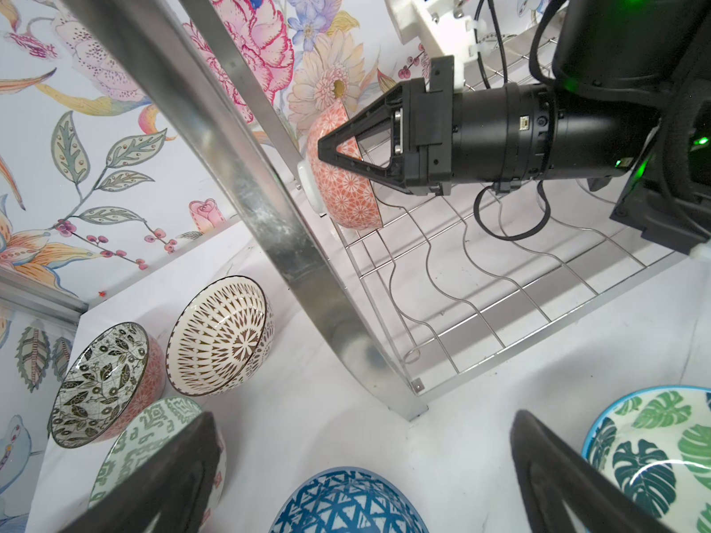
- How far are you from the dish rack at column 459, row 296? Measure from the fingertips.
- My estimate: 0.220 meters.
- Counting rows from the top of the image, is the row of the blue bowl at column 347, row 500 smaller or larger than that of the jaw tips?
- The row number is larger for the blue bowl at column 347, row 500.
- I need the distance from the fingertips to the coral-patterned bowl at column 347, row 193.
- I estimate 0.189 meters.
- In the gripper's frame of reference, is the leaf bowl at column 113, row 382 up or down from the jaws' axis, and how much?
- The up/down move of the end effector in its own frame that lines it up with the leaf bowl at column 113, row 382 is 0.195 meters down.
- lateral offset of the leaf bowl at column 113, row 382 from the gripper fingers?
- It comes to 0.298 meters left.
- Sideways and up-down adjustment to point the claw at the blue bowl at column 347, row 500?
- 0.011 meters left and 0.151 meters down, then it's aligned.
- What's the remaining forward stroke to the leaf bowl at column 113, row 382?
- 0.200 meters along the approach axis.
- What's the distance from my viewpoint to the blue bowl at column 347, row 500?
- Roughly 0.213 meters from the viewpoint.
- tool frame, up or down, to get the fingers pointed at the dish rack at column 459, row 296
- To aim directly at the dish rack at column 459, row 296, the end effector must shift, in its own frame, down.
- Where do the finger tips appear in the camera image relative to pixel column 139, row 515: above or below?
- In the camera image, the finger tips are above pixel column 139, row 515.
